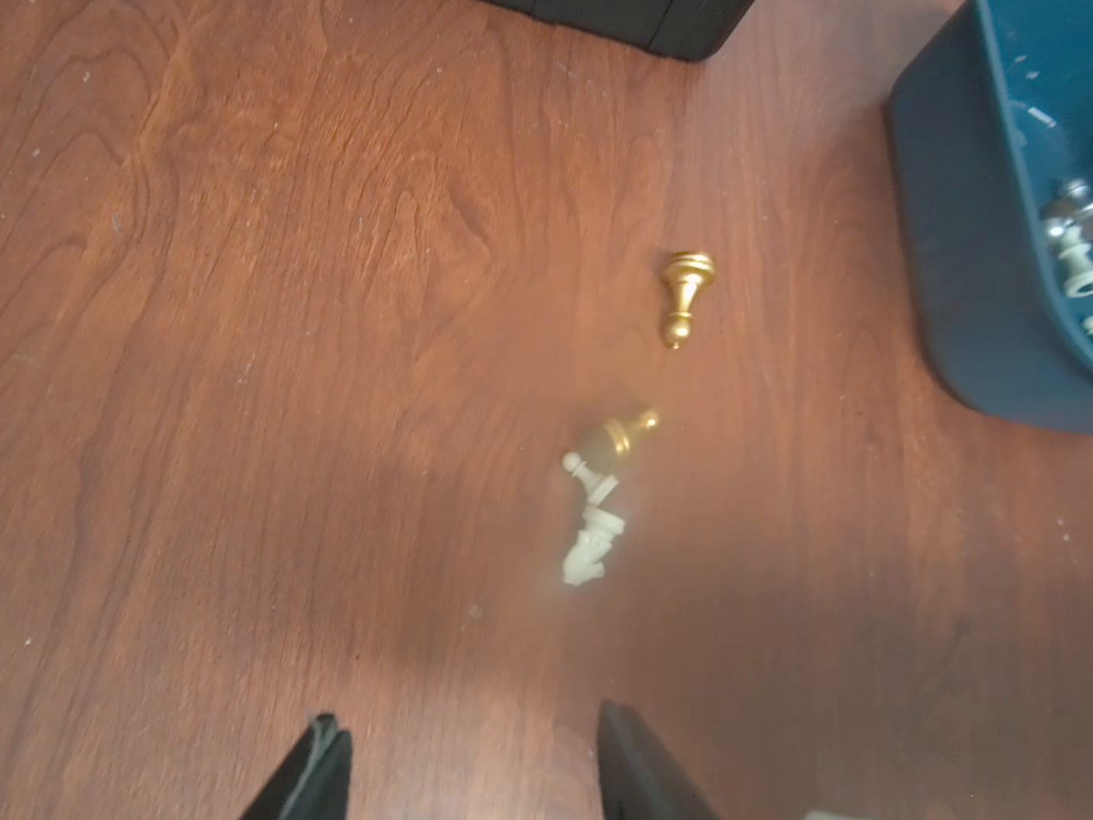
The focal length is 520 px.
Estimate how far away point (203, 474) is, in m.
0.204
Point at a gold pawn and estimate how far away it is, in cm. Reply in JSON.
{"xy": [689, 273], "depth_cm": 26.0}
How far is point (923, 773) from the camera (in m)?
0.228
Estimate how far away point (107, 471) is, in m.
0.198
